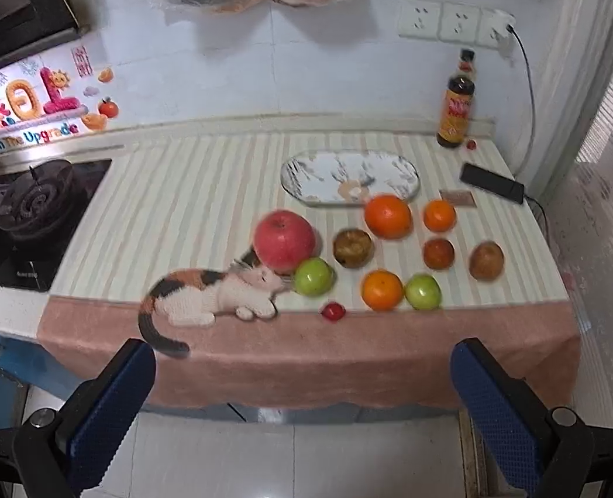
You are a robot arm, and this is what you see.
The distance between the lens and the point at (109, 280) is 58 cm.
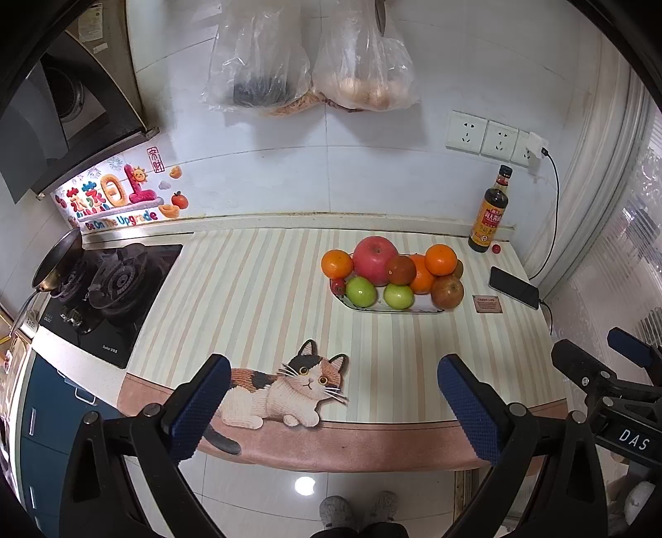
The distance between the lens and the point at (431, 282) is 46 cm.
